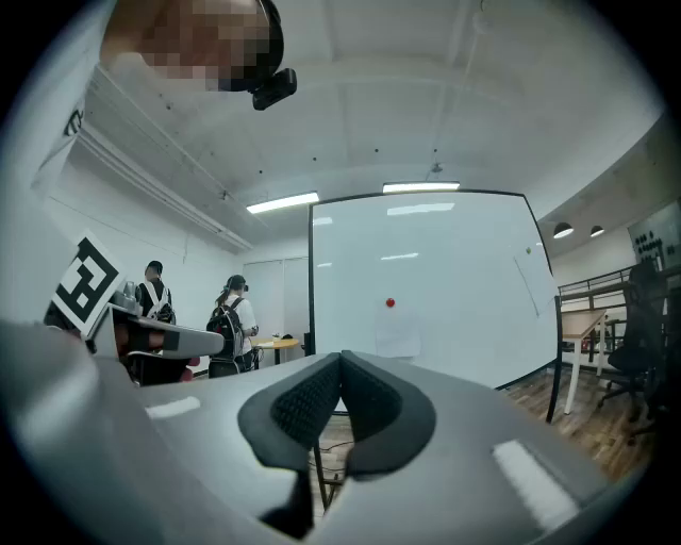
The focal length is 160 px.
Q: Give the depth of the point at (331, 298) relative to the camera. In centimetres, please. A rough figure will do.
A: 57cm
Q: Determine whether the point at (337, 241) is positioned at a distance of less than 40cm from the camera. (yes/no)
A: no
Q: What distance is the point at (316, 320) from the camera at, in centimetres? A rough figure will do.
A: 56cm
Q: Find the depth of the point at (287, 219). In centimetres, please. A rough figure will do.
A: 341cm
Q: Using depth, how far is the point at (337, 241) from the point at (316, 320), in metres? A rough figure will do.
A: 0.31m
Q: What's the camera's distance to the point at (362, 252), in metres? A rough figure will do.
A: 0.59m
